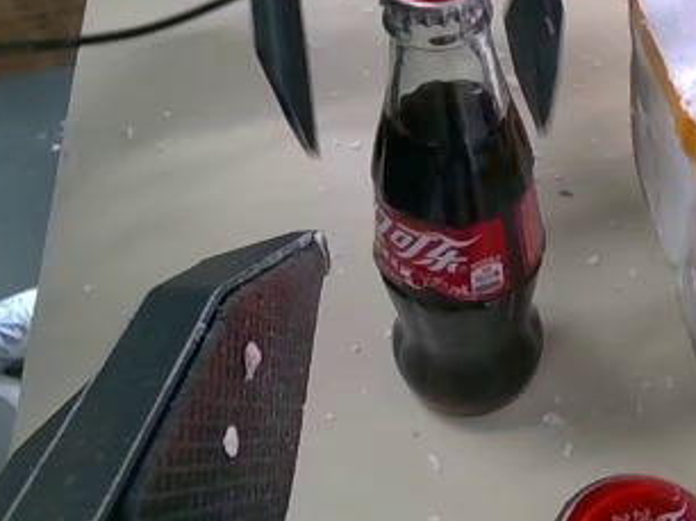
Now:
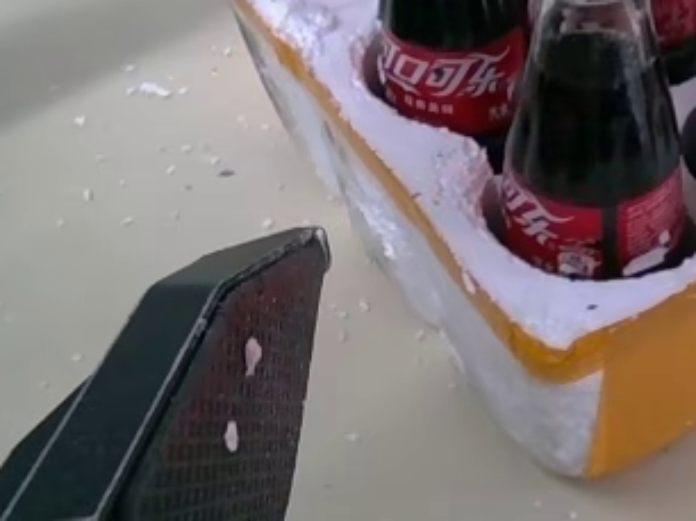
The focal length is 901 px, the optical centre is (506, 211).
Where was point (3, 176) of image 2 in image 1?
[364, 126]
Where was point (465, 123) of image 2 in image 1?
out of view
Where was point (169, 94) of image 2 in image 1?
hidden
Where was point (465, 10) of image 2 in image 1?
out of view
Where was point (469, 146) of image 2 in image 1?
out of view
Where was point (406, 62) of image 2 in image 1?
out of view
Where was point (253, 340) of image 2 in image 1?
on the gripper
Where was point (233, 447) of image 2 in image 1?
on the gripper
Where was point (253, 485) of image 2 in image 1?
on the gripper
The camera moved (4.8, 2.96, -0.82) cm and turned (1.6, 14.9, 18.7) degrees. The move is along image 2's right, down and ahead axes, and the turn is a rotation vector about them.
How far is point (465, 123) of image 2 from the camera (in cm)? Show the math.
Same point in image 1: out of view, so can't triangulate
Depth by eye: about 28.3 cm
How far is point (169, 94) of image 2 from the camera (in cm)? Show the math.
Same point in image 1: hidden, so can't triangulate
Depth by eye: about 45.0 cm
